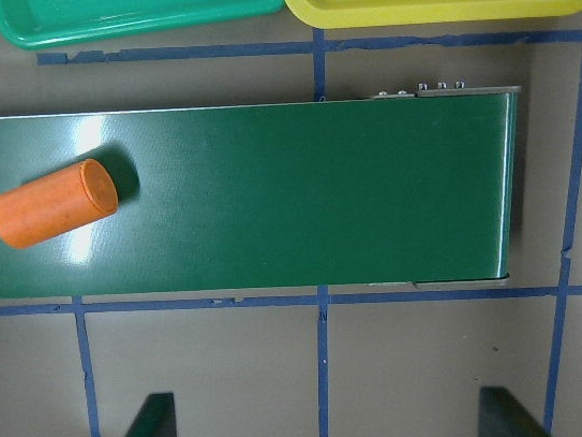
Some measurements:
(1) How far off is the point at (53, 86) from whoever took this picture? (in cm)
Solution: 44.6 centimeters
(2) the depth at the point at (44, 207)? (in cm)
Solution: 37.7 centimeters
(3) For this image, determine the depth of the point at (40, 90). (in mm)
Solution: 448 millimeters
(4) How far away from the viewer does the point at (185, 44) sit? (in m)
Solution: 0.438 meters
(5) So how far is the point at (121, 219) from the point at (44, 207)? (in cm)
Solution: 5.8 centimeters
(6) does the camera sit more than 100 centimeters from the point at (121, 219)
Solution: no
